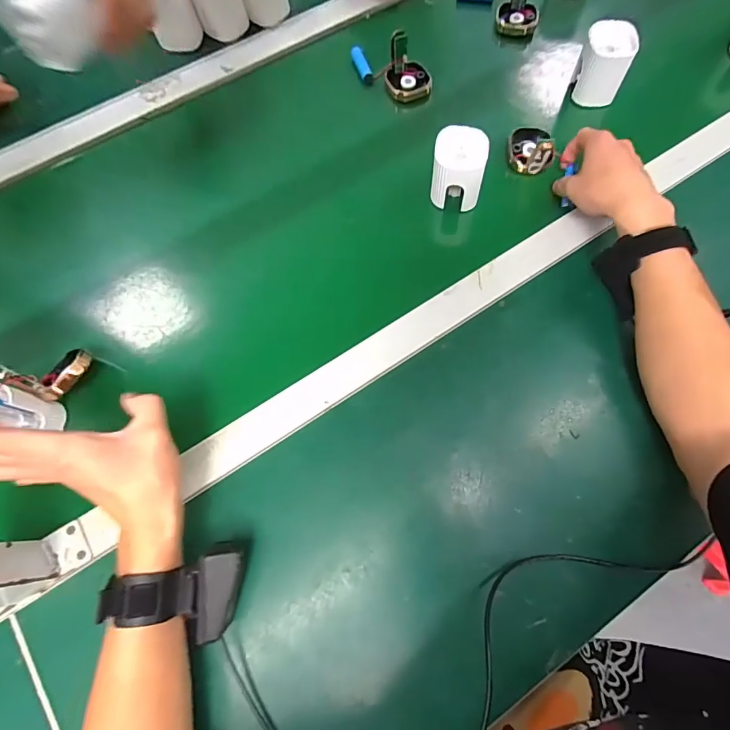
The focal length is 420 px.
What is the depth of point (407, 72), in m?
0.50
